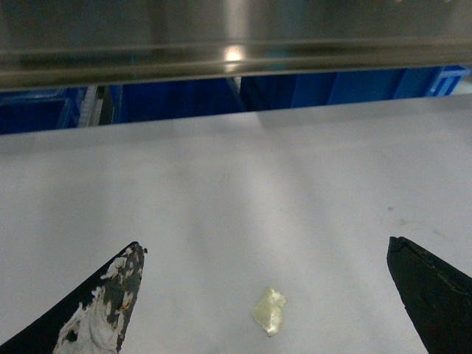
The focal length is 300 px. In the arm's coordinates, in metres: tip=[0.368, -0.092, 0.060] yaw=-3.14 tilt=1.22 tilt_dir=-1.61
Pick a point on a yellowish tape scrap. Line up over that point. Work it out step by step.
Yellowish tape scrap: at (269, 310)
Spot straight below the gripper: (232, 346)
Gap right in the picture ≈ 0.030 m
Gap up in the picture ≈ 0.026 m
Picture right, in the arm's axes = (cos(yaw), sin(yaw)) = (cos(-3.14), sin(-3.14)) = (-1.000, -0.002)
Picture up, in the arm's axes = (-sin(yaw), cos(yaw)) = (0.002, -1.000)
Move = gap right × picture right + gap up × picture up = 0.030 × (-1.000, -0.002) + 0.026 × (0.002, -1.000) = (-0.030, -0.026) m
Target = tip + move = (0.368, -0.092) + (-0.030, -0.026) = (0.338, -0.118) m
Distance to move = √((-0.030)² + (-0.026)²) = 0.040 m
Already lined up (within 0.02 m)? 0.040 ≥ 0.02, so no
